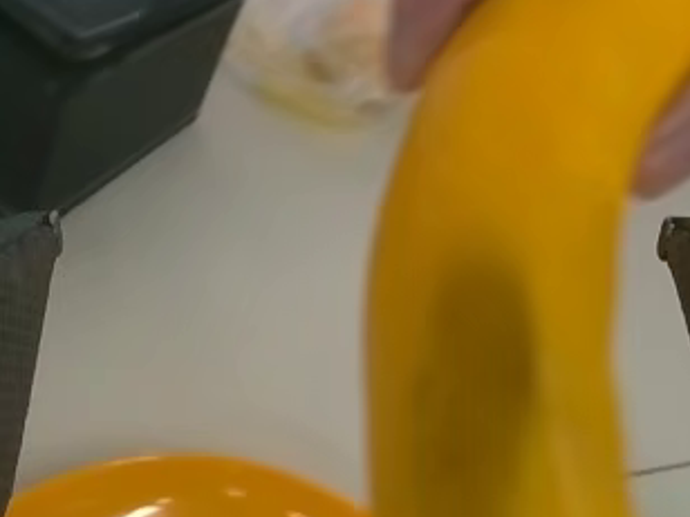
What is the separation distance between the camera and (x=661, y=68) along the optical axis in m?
0.13

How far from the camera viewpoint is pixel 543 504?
105 millimetres

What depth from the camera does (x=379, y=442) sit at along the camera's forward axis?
0.12 meters

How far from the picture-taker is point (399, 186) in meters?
0.12

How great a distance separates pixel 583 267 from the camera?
0.371 ft

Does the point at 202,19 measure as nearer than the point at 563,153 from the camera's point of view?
No

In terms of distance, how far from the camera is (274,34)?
1.617 feet

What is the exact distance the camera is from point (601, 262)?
0.12 metres

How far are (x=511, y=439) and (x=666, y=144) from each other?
5.8 cm

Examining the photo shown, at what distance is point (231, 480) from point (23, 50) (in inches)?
6.43

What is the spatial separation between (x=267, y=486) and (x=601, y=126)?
0.685 ft

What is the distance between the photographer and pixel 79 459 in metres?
0.29

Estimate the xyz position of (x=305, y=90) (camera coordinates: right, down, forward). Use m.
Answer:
(-0.022, -0.094, 0.487)

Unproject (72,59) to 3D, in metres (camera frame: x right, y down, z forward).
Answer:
(-0.094, -0.069, 0.295)

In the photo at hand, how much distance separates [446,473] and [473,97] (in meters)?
0.05

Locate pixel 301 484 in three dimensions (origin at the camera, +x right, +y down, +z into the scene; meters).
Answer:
(-0.015, 0.074, 0.301)

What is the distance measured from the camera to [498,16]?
0.417 feet

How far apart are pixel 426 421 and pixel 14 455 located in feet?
0.16

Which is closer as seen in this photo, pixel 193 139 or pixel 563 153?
pixel 563 153
